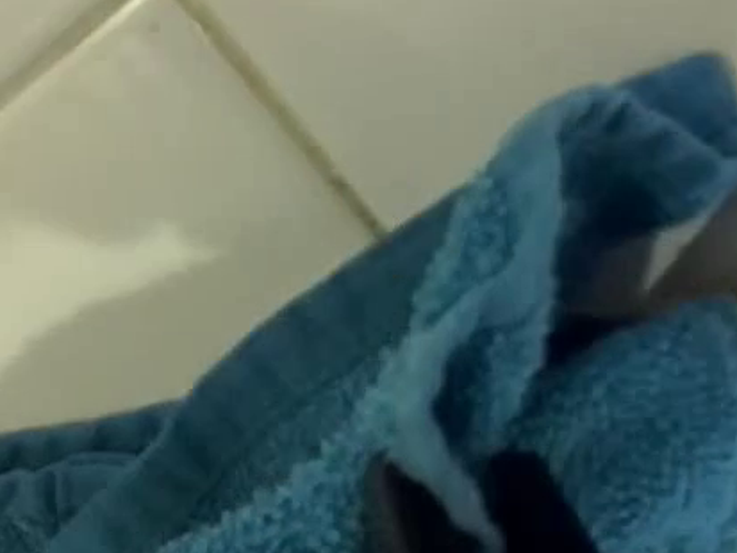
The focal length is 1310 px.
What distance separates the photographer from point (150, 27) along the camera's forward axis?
195mm

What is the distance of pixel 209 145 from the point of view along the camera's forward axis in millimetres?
205

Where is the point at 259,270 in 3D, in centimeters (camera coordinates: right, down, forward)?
(-1.8, -0.1, 21.7)

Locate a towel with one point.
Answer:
[222, 519]

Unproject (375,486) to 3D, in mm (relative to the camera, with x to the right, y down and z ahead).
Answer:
(1, 26, 158)

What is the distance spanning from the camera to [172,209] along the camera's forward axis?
210mm

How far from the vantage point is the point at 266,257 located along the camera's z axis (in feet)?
0.709

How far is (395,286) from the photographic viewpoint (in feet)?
0.641

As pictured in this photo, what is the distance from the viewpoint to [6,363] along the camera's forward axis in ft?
0.723

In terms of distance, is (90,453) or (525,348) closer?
(525,348)

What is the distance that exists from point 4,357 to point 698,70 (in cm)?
12.0

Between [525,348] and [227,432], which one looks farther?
[227,432]

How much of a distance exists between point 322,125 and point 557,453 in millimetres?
67

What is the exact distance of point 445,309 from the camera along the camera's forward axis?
162mm

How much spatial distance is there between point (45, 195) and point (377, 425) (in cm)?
7.8

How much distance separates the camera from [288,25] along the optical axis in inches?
7.78

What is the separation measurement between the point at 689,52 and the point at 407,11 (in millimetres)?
43
